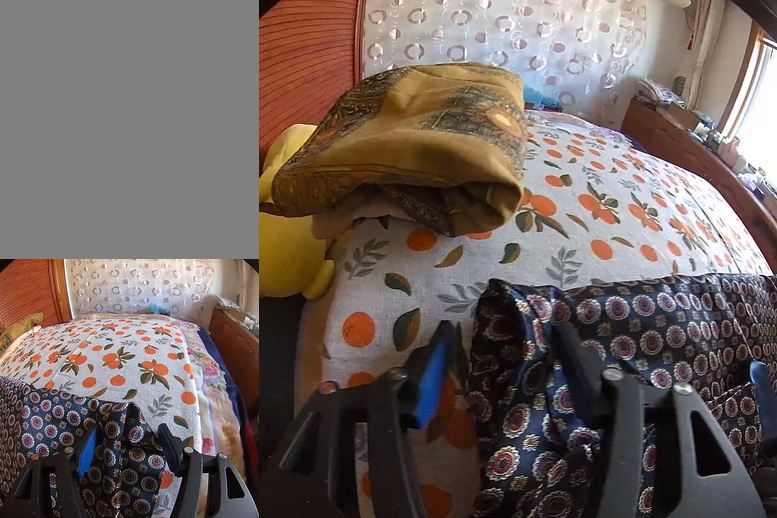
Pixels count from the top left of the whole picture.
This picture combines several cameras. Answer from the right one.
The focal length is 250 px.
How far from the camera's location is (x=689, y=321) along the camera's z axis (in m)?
0.132

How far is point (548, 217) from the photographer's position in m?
0.187

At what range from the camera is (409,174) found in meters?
0.105

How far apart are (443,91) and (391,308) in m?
0.159

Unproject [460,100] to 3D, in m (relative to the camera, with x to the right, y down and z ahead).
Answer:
(-0.038, -0.109, 0.140)

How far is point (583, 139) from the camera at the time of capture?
332 millimetres

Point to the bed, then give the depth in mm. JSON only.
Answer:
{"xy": [591, 223], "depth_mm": 195}

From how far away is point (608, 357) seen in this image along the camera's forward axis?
114 mm

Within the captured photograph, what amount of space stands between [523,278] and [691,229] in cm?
23.9

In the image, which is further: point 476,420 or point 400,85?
point 400,85

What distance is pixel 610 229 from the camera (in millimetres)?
198

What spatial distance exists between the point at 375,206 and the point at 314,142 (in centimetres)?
8.5

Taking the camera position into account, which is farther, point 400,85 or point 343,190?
point 400,85

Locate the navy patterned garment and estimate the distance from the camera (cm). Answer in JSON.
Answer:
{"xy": [651, 331], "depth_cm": 12.4}

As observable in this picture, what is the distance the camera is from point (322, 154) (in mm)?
99

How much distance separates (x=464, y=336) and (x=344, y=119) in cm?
18.5

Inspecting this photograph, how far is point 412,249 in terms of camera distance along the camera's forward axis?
13.9cm

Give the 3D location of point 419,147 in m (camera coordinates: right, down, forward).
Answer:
(-0.046, -0.054, 0.101)

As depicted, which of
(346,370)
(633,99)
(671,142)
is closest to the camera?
(346,370)
